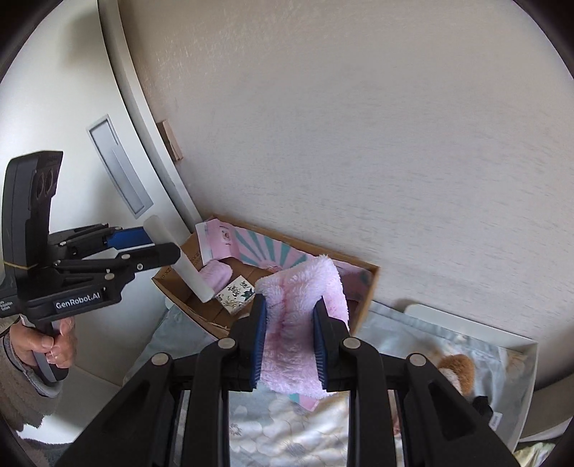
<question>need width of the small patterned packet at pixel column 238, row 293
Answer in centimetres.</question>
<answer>5.9 centimetres.</answer>
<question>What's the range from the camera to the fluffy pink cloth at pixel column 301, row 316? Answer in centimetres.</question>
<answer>11.4 centimetres.</answer>
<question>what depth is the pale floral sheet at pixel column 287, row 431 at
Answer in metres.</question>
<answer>0.201 metres.</answer>
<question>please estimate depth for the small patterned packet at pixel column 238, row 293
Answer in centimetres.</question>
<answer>34.4 centimetres.</answer>
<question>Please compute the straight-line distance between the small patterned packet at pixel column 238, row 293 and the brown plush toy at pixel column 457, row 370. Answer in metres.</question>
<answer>0.339 metres.</answer>
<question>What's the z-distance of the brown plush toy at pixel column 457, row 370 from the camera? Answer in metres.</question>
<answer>0.170 metres.</answer>
